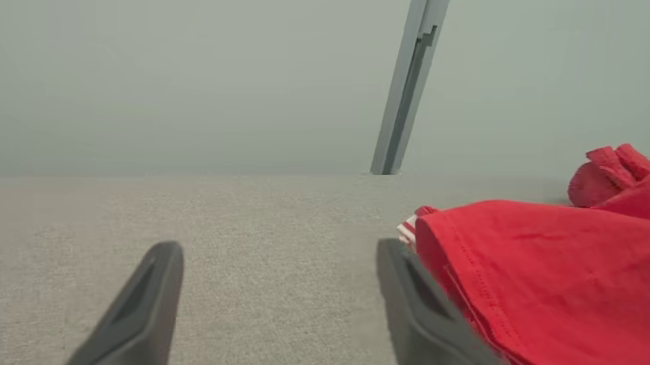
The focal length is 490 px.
Could you check which is nearer to the camera, point (486, 12) or point (583, 193)? -> point (583, 193)
Point (284, 179) or point (125, 322), which one's closer? -> point (125, 322)
Which has the larger distance to the camera, point (188, 157) or point (474, 35)? -> point (474, 35)
Determine the distance from point (188, 157) to point (284, 179). Use cm. -> 32.9 cm
How far is point (125, 322) away from point (12, 158) (cm)? -> 69.9 cm
What's the camera depth reading for point (12, 158) (cm)? -> 64.6 cm
Estimate how far point (486, 12) lies from point (474, 35) in the physical scene. Use cm. -> 4.0 cm
